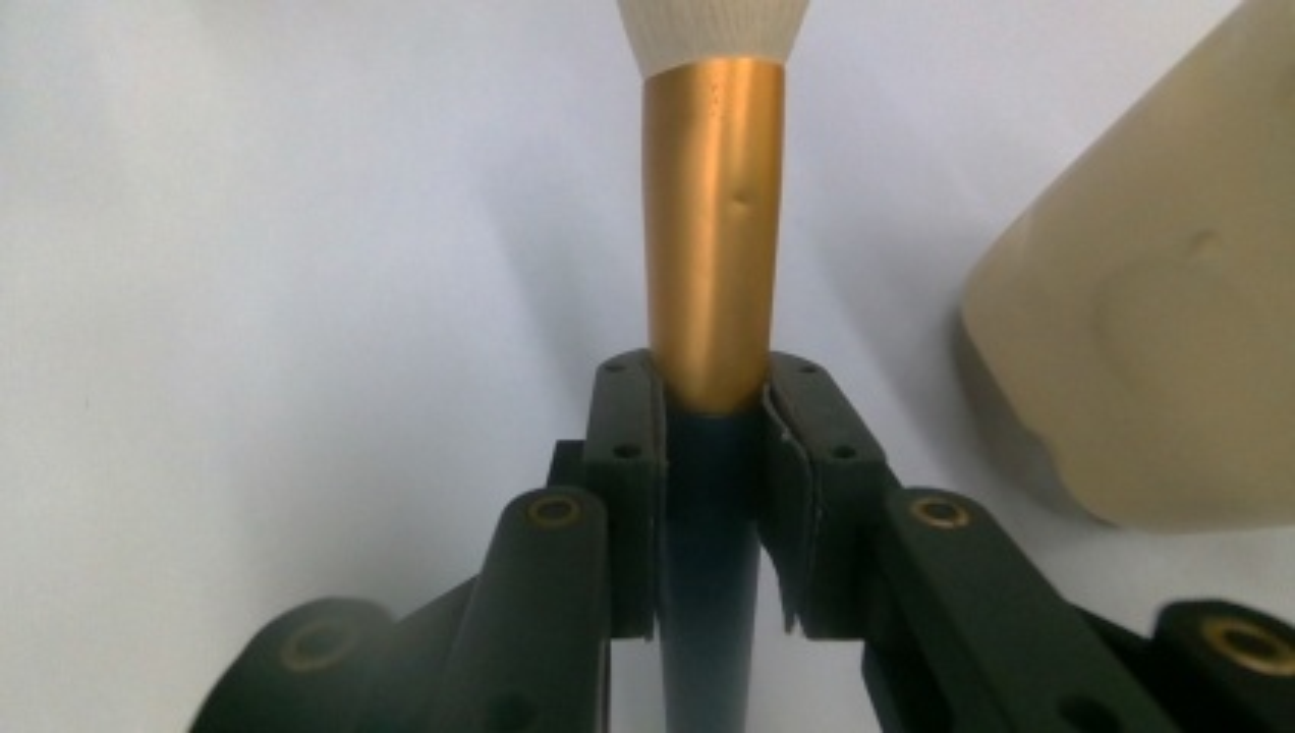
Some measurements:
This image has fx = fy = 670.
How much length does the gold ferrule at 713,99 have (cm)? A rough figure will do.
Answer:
4 centimeters
